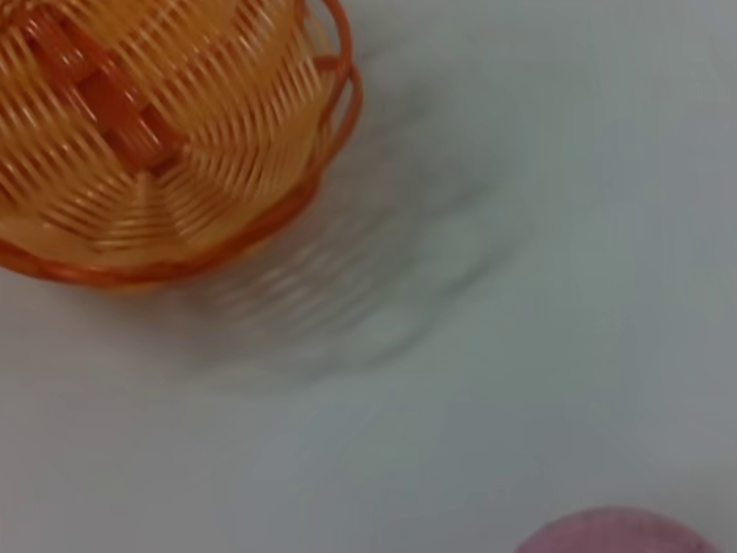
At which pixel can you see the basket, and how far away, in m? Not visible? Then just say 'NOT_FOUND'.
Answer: column 93, row 82, 0.277 metres
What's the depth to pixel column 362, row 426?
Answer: It's roughly 0.236 metres from the lens.
